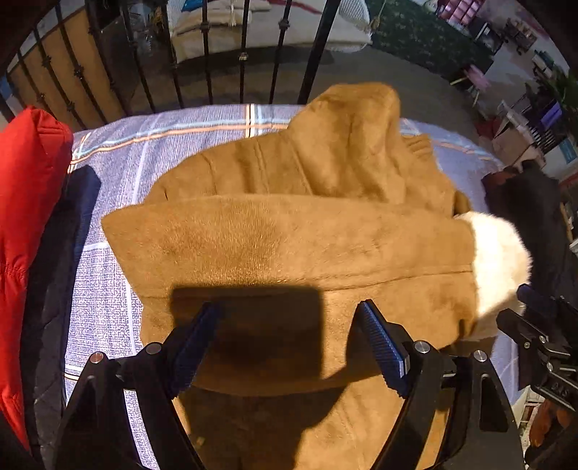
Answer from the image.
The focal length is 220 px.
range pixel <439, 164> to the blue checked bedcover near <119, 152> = 509 millimetres
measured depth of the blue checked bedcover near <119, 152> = 220 millimetres
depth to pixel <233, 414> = 144 millimetres
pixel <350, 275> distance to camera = 125 millimetres
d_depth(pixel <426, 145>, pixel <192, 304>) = 132 millimetres
